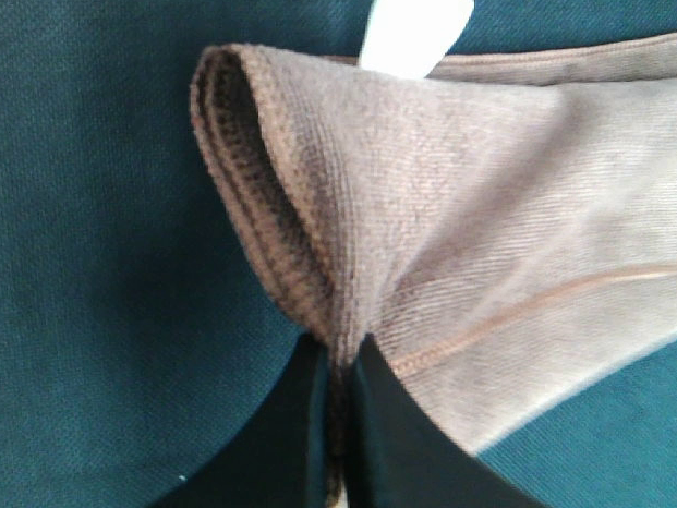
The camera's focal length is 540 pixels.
Less than 48 cm between the lens and the surface at (609, 350)? Return a boolean. Answer: True
Tell me which of the surface at (167, 74) and the surface at (617, 56) sits nearer to the lens. Answer: surface at (167, 74)
Range to the surface at (244, 366) (centimeters)? Round it. Answer: 21
Distance from camera: which is greater, the surface at (523, 439) or the surface at (479, 135)? Answer: surface at (523, 439)
I'd like the distance from the camera to the surface at (479, 240). I need it in centimeters. Round it. Answer: 19
Estimate the real-world distance between the surface at (244, 366) and the surface at (523, 439). I need it in centimeters. Round it. Answer: 13
